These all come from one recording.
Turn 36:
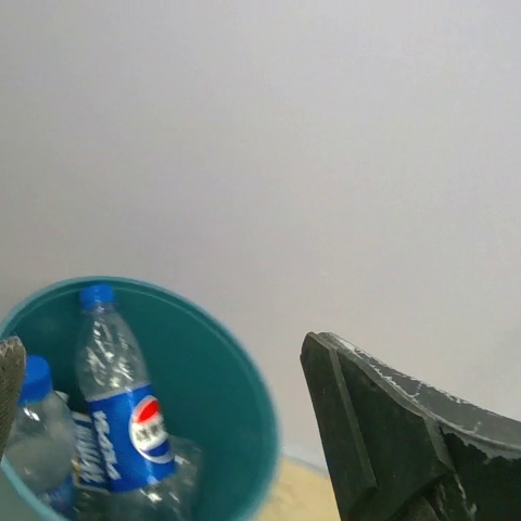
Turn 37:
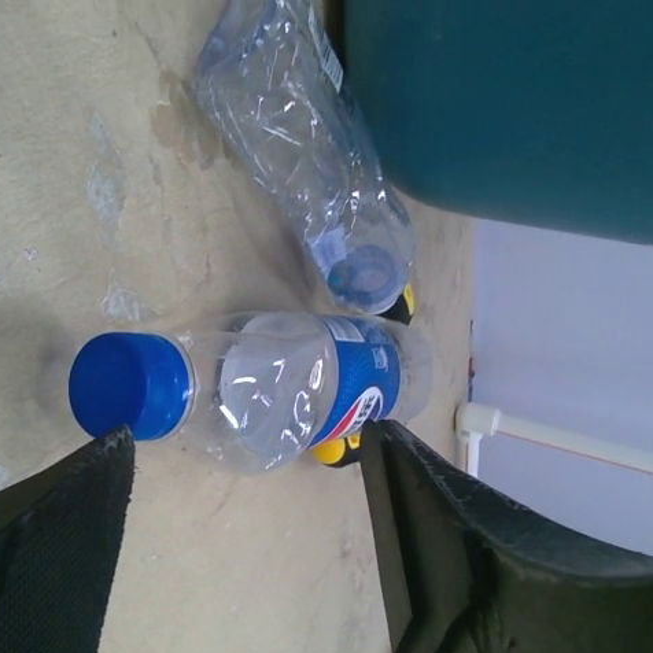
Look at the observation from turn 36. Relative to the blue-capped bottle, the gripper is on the right.
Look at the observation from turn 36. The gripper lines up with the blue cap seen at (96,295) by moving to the left.
